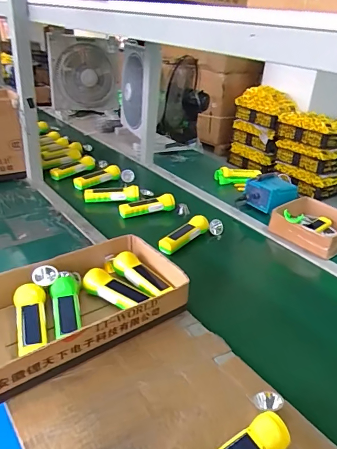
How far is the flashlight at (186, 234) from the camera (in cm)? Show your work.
Edge pixels: (158, 250), (207, 219)
Real size ≈ 15.3 cm
Size in pixels = √((207 - 158)² + (250 - 219)²) = 58 px
Focal length ≈ 370 px
Distance = focal length × real size / size in pixels = 370 × 15.3 / 58 = 97.6 cm
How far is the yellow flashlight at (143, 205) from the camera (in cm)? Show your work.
Edge pixels: (118, 210), (175, 200)
Real size ≈ 17.4 cm
Size in pixels = √((175 - 118)² + (210 - 200)²) = 58 px
Distance = focal length × real size / size in pixels = 370 × 17.4 / 58 = 111.0 cm
